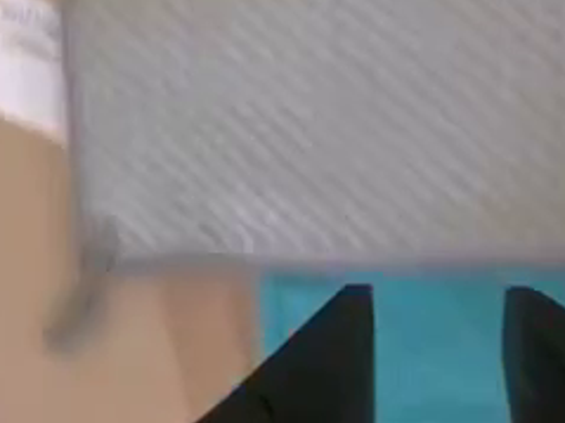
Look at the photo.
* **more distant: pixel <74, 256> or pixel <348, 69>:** pixel <74, 256>
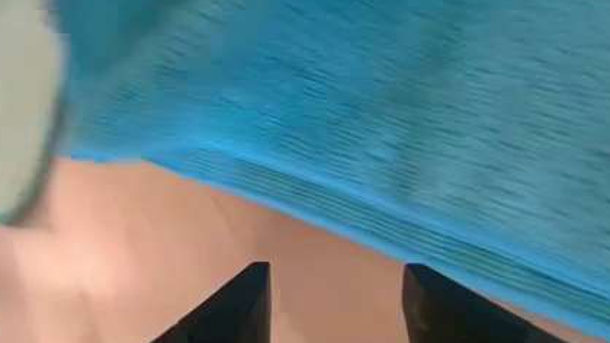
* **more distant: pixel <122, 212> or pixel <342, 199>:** pixel <122, 212>
